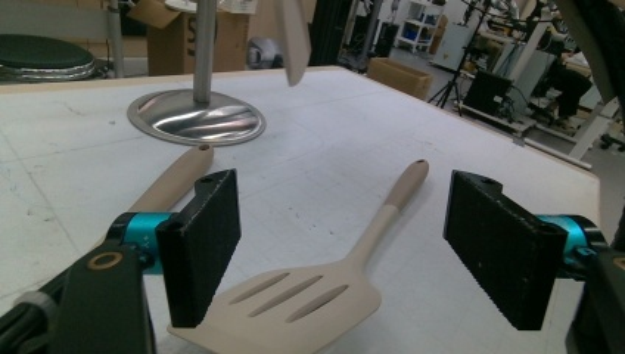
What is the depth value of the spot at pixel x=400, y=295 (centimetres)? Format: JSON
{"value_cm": 21.1}

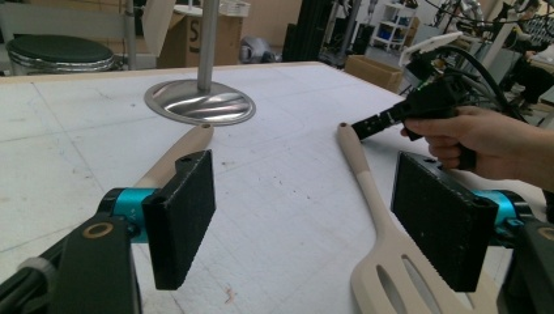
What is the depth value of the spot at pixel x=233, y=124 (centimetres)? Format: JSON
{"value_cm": 35.7}

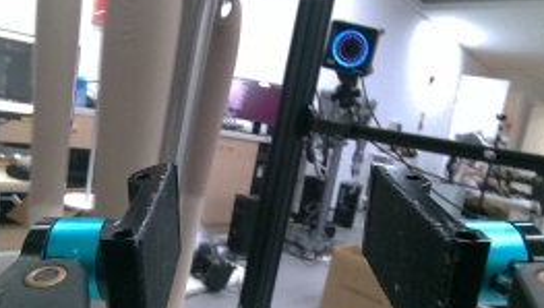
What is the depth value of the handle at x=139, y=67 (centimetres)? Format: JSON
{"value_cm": 16.2}

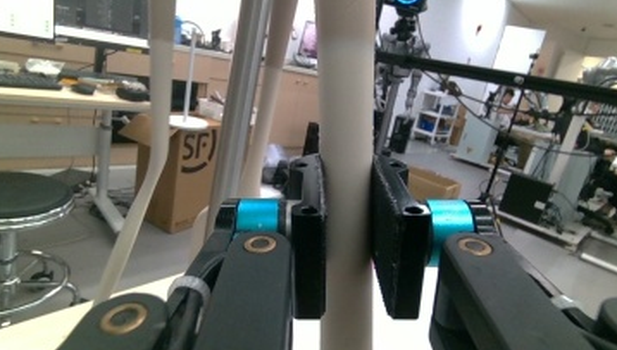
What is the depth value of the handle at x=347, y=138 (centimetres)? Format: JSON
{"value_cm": 8.9}

